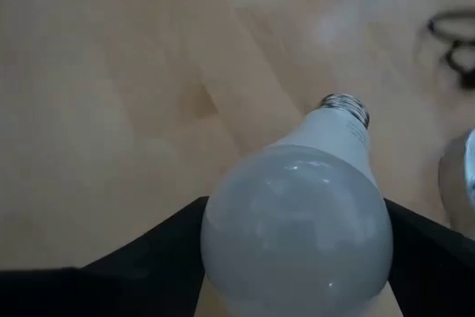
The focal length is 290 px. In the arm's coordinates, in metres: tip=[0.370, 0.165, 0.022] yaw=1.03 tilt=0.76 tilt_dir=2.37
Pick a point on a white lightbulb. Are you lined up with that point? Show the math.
White lightbulb: pixel (294, 230)
Where the gripper would land if lowered vertically: (292, 205)
Gap right in the image ≈ -0.010 m
Gap up in the image ≈ -0.013 m
Image right, in the arm's axes = (cos(yaw), sin(yaw)) = (cos(1.03), sin(1.03)) = (0.515, 0.857)
Image up, in the arm's axes = (-sin(yaw), cos(yaw)) = (-0.857, 0.515)
Move = gap right × image right + gap up × image up = -0.010 × (0.515, 0.857) + (-0.013) × (-0.857, 0.515) = (0.006, -0.015) m
Target = tip + move = (0.370, 0.165) + (0.006, -0.015) = (0.376, 0.150) m
Length of the move = √(0.006² + (-0.015)²) = 0.016 m
Lined up (within 0.02 m)? 0.016 < 0.02, so yes
